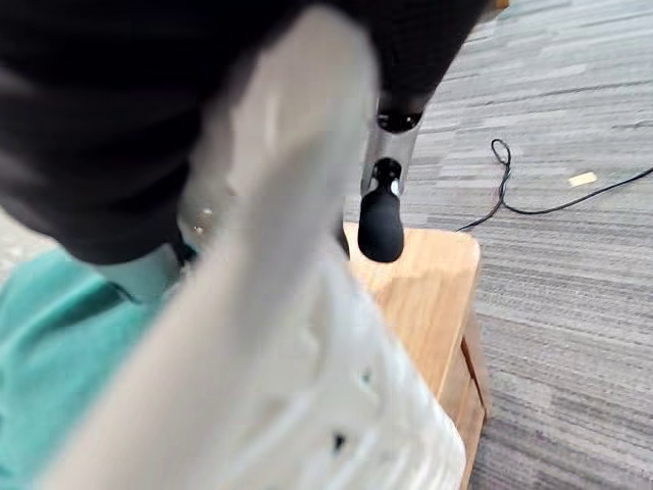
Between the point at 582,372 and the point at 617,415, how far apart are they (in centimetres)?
7.2

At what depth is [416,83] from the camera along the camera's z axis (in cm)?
7.4

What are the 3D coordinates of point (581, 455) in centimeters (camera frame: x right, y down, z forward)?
(38.1, 28.1, 46.3)

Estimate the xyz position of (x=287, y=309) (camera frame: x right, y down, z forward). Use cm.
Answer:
(-0.7, 1.0, 6.5)

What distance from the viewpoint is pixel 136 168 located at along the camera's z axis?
5.4cm

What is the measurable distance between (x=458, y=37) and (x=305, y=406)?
85mm

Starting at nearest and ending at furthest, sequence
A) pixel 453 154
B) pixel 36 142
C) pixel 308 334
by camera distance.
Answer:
pixel 36 142, pixel 308 334, pixel 453 154

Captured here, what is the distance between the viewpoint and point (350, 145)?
6.4cm

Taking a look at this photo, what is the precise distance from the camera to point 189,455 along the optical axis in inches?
2.46

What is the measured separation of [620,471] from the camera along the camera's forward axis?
0.433 m

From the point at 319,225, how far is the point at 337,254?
0.034 ft

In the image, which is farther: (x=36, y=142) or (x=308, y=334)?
(x=308, y=334)

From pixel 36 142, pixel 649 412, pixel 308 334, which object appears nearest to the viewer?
pixel 36 142

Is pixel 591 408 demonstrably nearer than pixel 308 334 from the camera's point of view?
No

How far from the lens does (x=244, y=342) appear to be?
0.062 meters

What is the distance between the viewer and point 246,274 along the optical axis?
2.37 inches

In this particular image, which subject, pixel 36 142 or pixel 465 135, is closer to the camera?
pixel 36 142

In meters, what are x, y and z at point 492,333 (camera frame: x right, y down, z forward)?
(0.331, 0.134, 0.614)

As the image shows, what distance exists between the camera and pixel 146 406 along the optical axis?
0.061 metres

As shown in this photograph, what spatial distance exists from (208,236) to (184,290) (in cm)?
1.4

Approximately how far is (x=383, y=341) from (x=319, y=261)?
39 millimetres

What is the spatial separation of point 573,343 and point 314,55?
2.216ft

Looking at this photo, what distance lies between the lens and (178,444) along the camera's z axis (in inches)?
2.42
